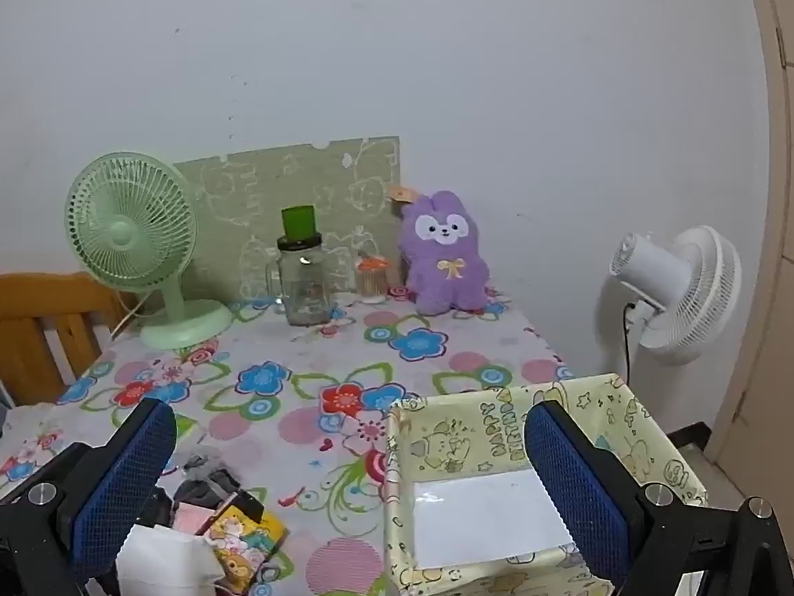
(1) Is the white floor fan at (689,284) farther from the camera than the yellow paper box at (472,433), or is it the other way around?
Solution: the white floor fan
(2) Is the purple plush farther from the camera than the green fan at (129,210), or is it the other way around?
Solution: the purple plush
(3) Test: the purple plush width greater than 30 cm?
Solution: no
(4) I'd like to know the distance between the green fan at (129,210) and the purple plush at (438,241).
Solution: around 47.6 cm
